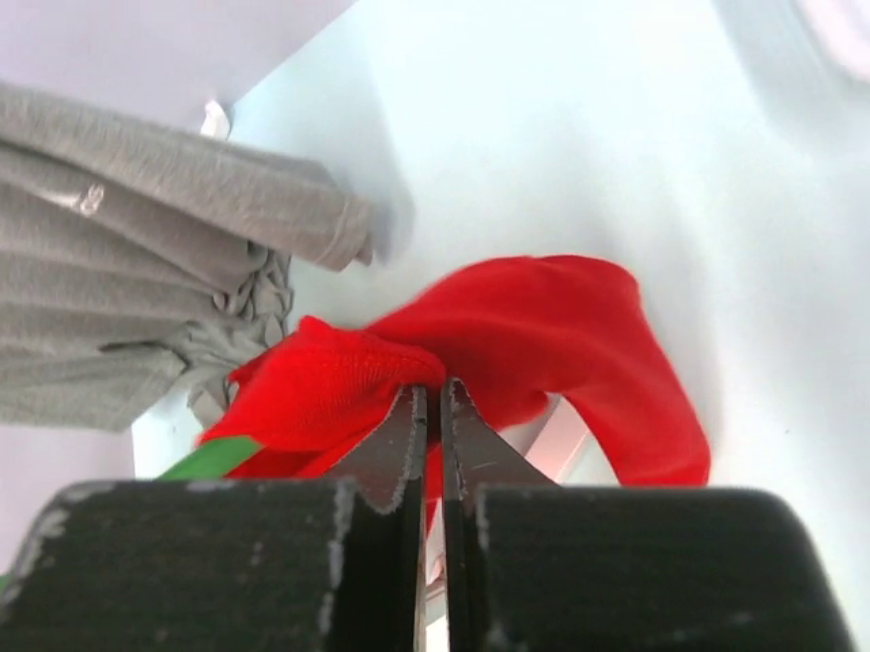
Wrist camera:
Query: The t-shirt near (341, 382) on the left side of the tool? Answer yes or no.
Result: yes
